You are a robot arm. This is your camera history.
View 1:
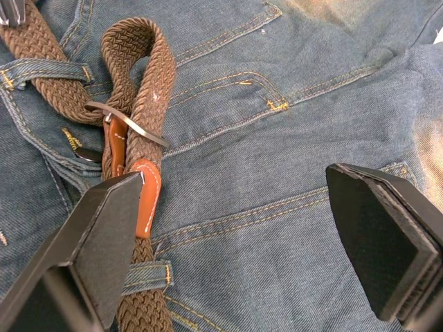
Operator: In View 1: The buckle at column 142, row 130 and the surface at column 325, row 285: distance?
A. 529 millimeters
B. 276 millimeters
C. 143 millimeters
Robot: C
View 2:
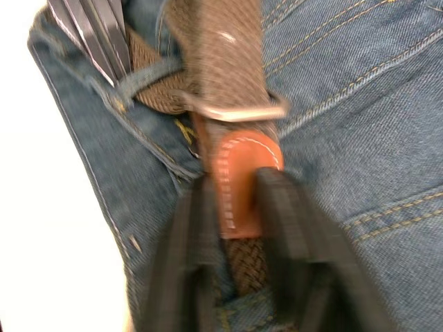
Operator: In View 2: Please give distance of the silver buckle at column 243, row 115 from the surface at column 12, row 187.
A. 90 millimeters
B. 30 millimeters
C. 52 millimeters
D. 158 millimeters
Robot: D
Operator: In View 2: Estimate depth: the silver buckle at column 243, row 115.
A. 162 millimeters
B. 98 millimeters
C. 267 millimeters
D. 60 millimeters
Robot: B
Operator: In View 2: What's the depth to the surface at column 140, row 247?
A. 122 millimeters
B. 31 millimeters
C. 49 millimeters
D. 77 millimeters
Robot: A
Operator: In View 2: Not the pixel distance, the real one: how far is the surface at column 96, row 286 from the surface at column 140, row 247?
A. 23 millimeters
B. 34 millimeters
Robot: B
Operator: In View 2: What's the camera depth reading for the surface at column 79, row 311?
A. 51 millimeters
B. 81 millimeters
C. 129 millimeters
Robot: C
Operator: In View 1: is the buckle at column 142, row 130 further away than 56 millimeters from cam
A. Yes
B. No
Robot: A
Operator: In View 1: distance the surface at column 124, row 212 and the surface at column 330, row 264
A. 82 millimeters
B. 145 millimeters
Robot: B
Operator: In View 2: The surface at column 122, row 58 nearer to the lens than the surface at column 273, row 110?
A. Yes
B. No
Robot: B
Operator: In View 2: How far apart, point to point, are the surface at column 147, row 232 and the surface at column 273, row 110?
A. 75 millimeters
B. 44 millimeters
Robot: A
